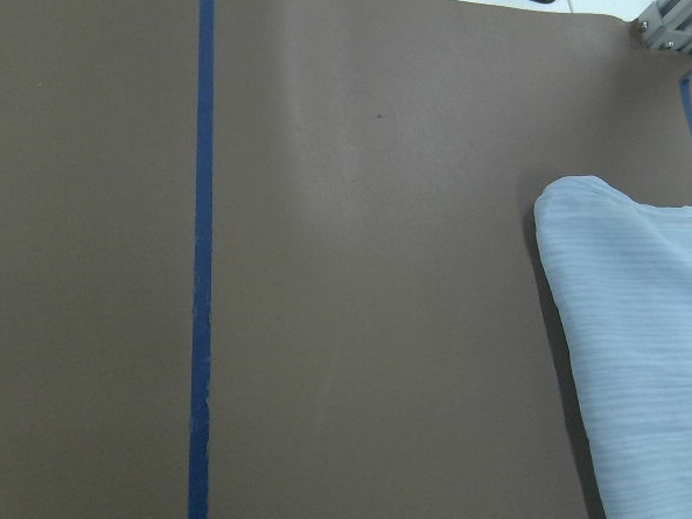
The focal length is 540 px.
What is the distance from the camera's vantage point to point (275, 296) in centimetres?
32.1

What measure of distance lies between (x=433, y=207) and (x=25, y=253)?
0.249 metres

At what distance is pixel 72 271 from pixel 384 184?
198 millimetres

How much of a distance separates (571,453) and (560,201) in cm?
16.9

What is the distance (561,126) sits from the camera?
420 millimetres

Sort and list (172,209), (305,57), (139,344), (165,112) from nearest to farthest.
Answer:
1. (139,344)
2. (172,209)
3. (165,112)
4. (305,57)

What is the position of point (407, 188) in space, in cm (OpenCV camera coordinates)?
(4.2, -4.8, 36.9)

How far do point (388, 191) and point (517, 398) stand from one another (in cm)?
15.5

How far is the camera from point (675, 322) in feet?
1.251

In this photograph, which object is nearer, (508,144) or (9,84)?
(9,84)

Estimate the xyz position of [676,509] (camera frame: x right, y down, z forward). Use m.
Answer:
(0.201, 0.152, 0.330)

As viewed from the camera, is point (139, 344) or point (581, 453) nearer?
point (139, 344)

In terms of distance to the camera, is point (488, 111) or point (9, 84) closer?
point (9, 84)

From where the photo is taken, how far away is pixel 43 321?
0.941 ft

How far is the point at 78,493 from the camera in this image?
26.3 centimetres

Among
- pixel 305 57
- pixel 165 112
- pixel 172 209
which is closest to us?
pixel 172 209

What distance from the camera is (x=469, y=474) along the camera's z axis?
1.023 ft

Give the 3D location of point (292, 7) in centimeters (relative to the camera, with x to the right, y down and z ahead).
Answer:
(-3.9, -18.5, 39.7)

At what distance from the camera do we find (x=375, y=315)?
332mm

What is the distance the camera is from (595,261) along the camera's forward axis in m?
0.384

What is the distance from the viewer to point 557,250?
14.93 inches

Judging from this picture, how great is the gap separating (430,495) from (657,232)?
0.837ft

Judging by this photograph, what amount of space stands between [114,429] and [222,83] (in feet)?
0.739
